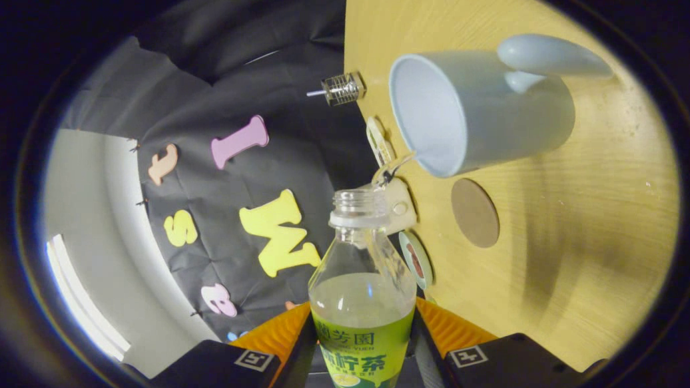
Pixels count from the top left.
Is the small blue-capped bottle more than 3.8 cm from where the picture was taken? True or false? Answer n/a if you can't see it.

n/a

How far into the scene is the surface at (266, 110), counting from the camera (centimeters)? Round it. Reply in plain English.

The depth is 79 cm.

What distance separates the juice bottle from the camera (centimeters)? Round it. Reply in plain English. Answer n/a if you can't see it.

9 cm from the camera.

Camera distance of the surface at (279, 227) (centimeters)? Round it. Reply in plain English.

Approximately 85 cm.

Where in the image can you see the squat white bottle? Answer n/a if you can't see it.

n/a

